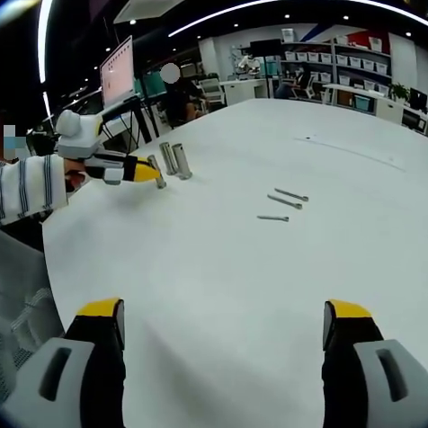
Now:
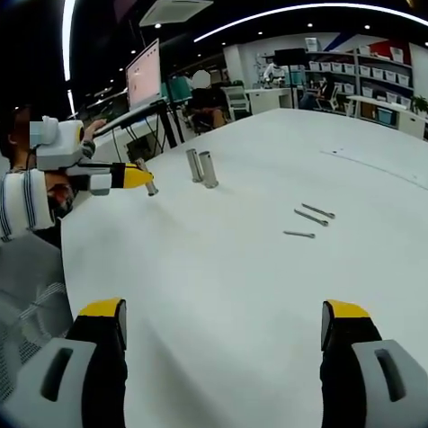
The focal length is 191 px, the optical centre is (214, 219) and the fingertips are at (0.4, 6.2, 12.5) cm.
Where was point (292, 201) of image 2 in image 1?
[266, 187]
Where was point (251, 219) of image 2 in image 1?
[225, 207]
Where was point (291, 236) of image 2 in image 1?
[265, 220]
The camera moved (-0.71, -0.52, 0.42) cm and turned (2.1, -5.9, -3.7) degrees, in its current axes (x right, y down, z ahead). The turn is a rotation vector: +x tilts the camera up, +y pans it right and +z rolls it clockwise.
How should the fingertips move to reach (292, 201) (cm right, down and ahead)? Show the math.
Same point in image 1: (266, 187)
Lens distortion: small
With the camera's turn undone = (266, 187) rotated by (-2.1, 5.9, 3.7) degrees = (289, 197)
Shift in y = 197 - 201 = -4 px, too small to triangulate
Estimated depth ≈ 26.7 cm
Right of the camera ≈ 11.7 cm
Down from the camera ≈ -2.6 cm
Offset = (right, down, depth) - fingertips = (11.7, -2.6, 26.7) - (0.4, 6.2, 12.5) = (11.3, -8.8, 14.2) cm
Would closing now pinch that exact spot? no
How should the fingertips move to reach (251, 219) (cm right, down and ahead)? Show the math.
Same point in image 1: (225, 207)
Lens distortion: small
With the camera's turn undone = (225, 207) rotated by (-2.1, 5.9, 3.7) degrees = (245, 215)
Shift in x = 245 - 251 = -6 px, too small to triangulate
Estimated depth ≈ 25.7 cm
Right of the camera ≈ 5.1 cm
Down from the camera ≈ 0.1 cm
Offset = (right, down, depth) - fingertips = (5.1, 0.1, 25.7) - (0.4, 6.2, 12.5) = (4.7, -6.1, 13.2) cm
Would closing now pinch that exact spot? no
